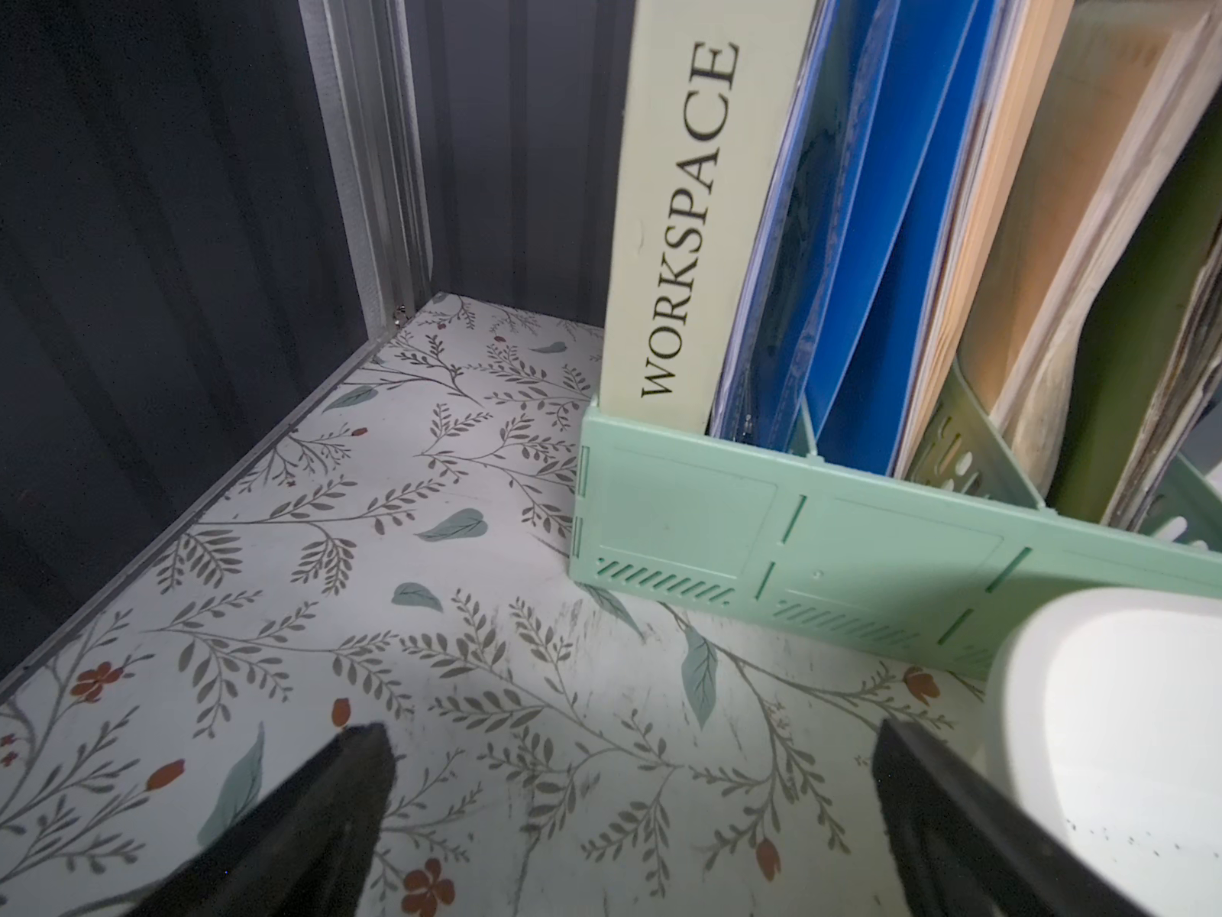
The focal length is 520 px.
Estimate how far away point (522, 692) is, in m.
0.200
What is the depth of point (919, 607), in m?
0.208
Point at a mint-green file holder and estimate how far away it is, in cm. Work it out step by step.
Pixel: (909, 571)
Edges: (935, 667), (992, 432)
Apparent size = sqrt((992 - 935)^2 + (667 - 432)^2) = 242 px
Actual size: about 9.9 cm
Depth = focal length * actual size / apparent size = 520 * 9.9 / 242 = 21.3 cm
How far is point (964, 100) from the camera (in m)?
0.142
